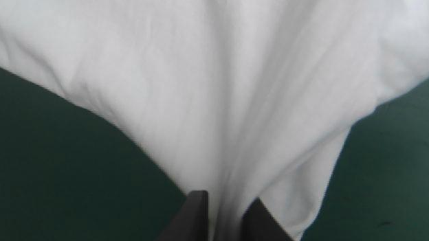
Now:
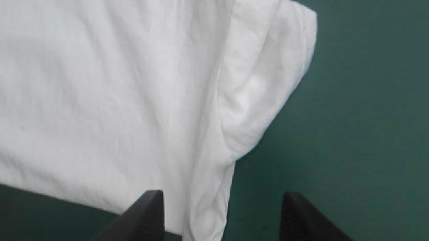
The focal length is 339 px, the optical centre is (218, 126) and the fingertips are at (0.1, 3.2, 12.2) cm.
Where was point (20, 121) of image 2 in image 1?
out of view
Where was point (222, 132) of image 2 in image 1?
[380, 44]
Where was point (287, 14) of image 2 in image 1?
out of view
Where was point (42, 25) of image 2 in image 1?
out of view
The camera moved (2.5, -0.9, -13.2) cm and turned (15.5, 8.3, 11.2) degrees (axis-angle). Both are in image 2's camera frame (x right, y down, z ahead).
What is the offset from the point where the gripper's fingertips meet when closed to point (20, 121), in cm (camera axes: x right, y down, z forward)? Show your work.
In image 1: out of view, so can't triangulate
Depth by eye ≈ 29.3 cm
Right of the camera ≈ -16.9 cm
Down from the camera ≈ -0.4 cm
Offset = (right, down, depth) − fingertips = (-16.9, -0.4, 29.3) − (0.1, 3.2, 12.2) = (-17.0, -3.6, 17.1) cm
Would the fingertips close on that exact spot? no
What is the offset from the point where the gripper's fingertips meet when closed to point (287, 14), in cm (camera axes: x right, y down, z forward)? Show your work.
In image 1: out of view, so can't triangulate
Depth by eye ≈ 26.4 cm
Right of the camera = (x − centre x) × depth ÷ focal length = (287 − 218) × 26.4 ÷ 339 = 5.4 cm
Down from the camera = (y − centre y) × depth ÷ focal length = (14 − 126) × 26.4 ÷ 339 = -8.7 cm
Offset = (right, down, depth) − fingertips = (5.4, -8.7, 26.4) − (0.1, 3.2, 12.2) = (5.3, -11.9, 14.2) cm
Would the fingertips close on that exact spot? no
